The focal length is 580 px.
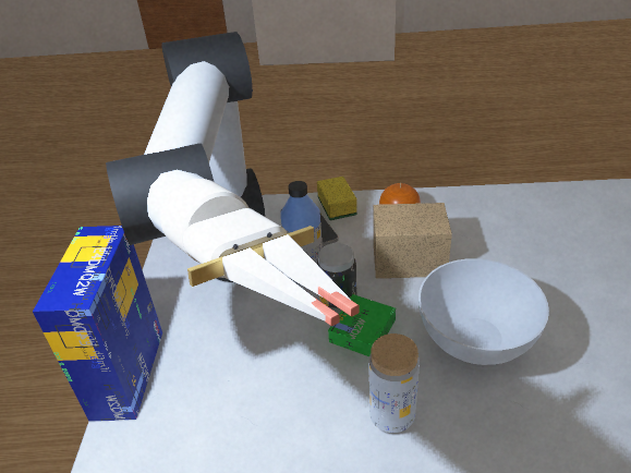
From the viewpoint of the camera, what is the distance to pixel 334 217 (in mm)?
1138

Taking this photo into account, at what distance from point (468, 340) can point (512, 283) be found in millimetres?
115

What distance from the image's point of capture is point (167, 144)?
0.650 meters

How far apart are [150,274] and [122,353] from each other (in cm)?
29.1

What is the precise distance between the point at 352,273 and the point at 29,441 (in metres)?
1.206

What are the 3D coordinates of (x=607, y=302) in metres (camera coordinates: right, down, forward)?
(0.479, 0.108, 0.921)

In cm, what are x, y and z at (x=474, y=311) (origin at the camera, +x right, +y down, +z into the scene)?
(25.6, 12.0, 91.6)

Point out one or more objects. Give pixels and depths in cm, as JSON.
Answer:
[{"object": "jar", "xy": [393, 383], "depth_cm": 69.6}, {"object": "bowl", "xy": [482, 311], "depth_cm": 91.4}, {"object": "box", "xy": [410, 239], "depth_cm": 94.4}]

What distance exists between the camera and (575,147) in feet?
8.734

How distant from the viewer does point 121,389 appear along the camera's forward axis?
30.46 inches

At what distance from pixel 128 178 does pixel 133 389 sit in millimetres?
341

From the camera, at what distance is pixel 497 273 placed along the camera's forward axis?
0.902 metres

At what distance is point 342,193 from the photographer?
114.1cm

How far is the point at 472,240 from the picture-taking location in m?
1.066

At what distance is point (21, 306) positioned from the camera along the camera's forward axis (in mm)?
2057

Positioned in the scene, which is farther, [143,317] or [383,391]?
[143,317]

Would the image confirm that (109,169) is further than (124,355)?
No

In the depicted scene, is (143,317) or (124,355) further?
(143,317)
